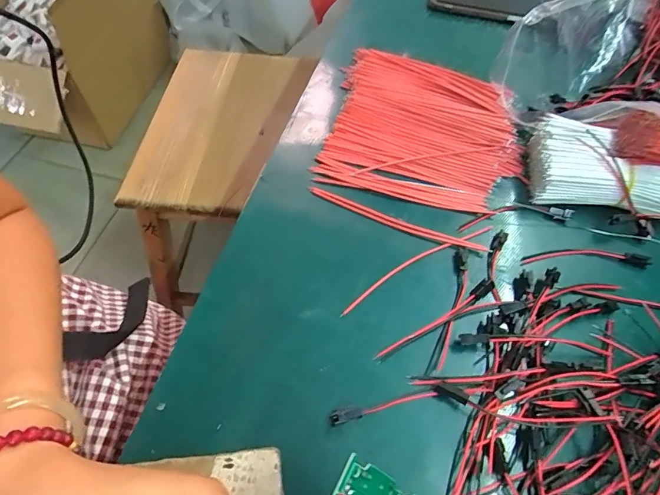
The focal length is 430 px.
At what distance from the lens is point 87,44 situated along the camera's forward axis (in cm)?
132.9

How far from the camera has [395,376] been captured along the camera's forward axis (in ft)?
0.900

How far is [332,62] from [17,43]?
0.870 m

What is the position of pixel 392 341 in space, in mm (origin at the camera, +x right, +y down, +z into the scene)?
(42, 62, 285)

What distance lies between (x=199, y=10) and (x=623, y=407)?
1469 millimetres

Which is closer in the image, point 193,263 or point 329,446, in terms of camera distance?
point 329,446

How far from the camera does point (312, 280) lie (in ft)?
1.011

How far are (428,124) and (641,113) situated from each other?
0.158m

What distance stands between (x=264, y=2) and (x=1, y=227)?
4.403ft

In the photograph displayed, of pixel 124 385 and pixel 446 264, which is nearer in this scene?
pixel 446 264

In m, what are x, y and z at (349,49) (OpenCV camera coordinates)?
(0.058, -0.579, 1.261)

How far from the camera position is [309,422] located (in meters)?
0.256

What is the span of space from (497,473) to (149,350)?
0.303 m

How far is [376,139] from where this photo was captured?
1.216 feet

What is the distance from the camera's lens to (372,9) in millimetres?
1038

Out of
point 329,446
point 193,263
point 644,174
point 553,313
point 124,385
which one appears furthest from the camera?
point 193,263

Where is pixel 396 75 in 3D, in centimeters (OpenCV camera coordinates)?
(6.2, -16.1, 40.4)

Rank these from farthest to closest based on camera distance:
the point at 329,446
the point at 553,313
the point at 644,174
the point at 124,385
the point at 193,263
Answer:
the point at 193,263 > the point at 124,385 > the point at 644,174 > the point at 553,313 > the point at 329,446

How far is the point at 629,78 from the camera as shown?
1.354ft

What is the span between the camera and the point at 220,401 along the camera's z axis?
0.852 ft

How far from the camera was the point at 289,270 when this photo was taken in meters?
0.315

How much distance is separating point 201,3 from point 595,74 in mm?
1245

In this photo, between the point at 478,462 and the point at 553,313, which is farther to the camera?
the point at 553,313
